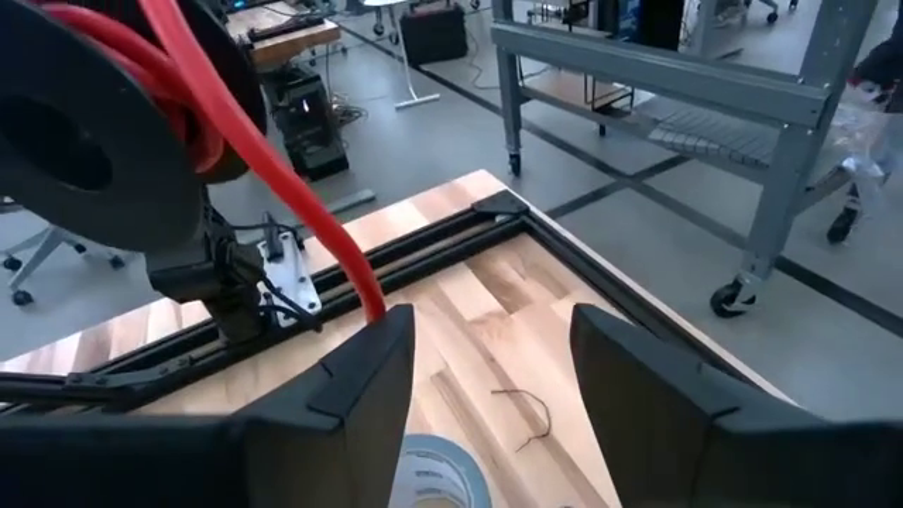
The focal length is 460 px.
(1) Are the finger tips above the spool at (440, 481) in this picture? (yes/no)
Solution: Yes
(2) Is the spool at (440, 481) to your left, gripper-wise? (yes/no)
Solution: Yes
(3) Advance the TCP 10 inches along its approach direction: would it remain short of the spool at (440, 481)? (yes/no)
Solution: No
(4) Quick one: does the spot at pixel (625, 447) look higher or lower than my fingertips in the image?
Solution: Lower
